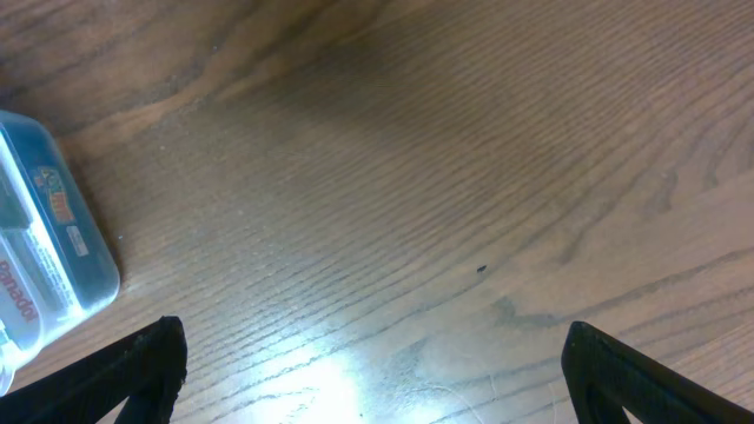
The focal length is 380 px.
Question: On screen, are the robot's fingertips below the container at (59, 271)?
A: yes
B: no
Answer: A

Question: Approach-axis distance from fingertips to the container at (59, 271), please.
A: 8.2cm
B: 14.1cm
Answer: A

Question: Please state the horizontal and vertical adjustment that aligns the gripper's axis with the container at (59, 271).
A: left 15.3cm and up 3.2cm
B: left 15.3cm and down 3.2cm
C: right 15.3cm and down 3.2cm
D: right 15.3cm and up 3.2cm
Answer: B

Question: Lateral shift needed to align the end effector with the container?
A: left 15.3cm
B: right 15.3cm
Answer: A

